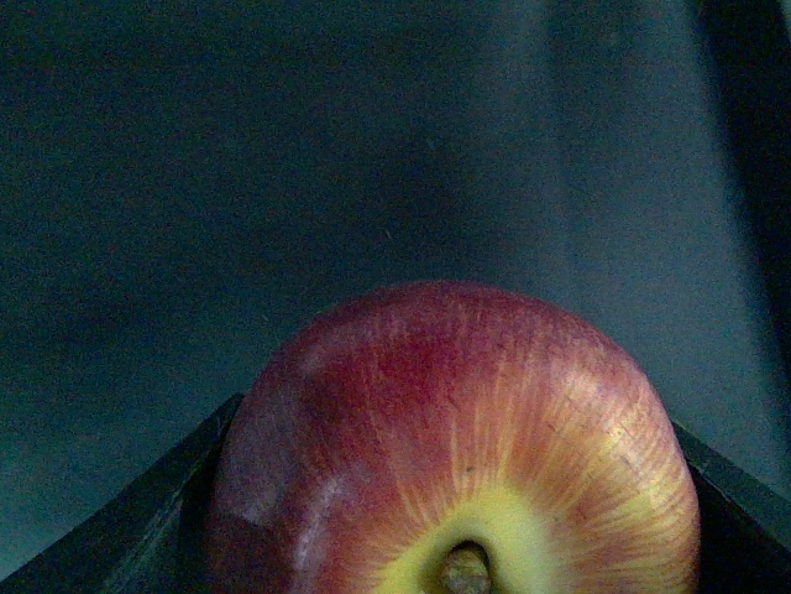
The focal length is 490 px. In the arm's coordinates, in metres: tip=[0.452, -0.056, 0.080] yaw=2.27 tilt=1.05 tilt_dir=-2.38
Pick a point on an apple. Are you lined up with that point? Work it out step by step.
Apple: pixel (446, 432)
Where the gripper would land if lowered vertically: (434, 413)
Offset right in the picture: about 0.002 m
Offset up in the picture: about -0.015 m
Picture right, in the arm's axes = (cos(yaw), sin(yaw)) = (cos(2.27), sin(2.27)) = (-0.644, 0.765)
Picture up, in the arm's axes = (-sin(yaw), cos(yaw)) = (-0.765, -0.644)
Move = offset right * picture right + offset up * picture up = 0.002 * (-0.644, 0.765) + (-0.015) * (-0.765, -0.644) = (0.010, 0.011) m
Goal = tip + move = (0.452, -0.056) + (0.010, 0.011) = (0.462, -0.045) m
Length of the move = sqrt(0.010^2 + 0.011^2) = 0.015 m
Lined up (within 0.02 m)? 0.015 < 0.02, so yes
